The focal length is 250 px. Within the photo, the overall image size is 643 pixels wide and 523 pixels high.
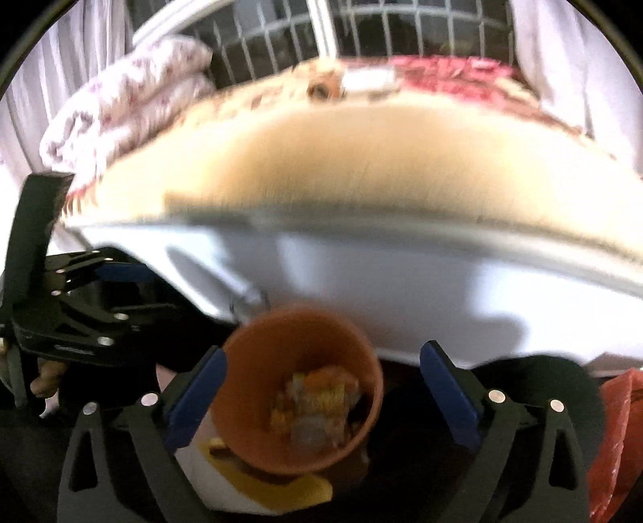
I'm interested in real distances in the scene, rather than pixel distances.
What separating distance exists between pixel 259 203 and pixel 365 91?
0.266 metres

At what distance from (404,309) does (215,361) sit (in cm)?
26.6

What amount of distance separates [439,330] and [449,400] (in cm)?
28.4

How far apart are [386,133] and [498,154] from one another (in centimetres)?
7.8

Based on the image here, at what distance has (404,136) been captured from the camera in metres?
0.138

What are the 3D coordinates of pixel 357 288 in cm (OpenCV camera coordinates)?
(4.2, 1.0, 30.7)

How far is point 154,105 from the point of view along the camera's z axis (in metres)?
0.454

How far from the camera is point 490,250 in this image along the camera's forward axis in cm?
16.6

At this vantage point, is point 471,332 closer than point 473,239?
No

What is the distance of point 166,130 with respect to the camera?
1.537 ft

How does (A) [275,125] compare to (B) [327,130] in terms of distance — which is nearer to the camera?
(B) [327,130]

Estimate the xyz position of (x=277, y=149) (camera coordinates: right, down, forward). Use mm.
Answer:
(-34, -97, 164)

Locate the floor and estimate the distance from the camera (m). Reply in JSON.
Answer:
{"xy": [344, 473], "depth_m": 0.412}

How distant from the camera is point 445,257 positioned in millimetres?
209

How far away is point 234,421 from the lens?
315 mm

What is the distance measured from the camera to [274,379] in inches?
18.47

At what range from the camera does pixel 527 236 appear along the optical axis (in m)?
0.139

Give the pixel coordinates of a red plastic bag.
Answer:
(619, 435)

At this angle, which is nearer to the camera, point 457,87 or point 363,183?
point 363,183
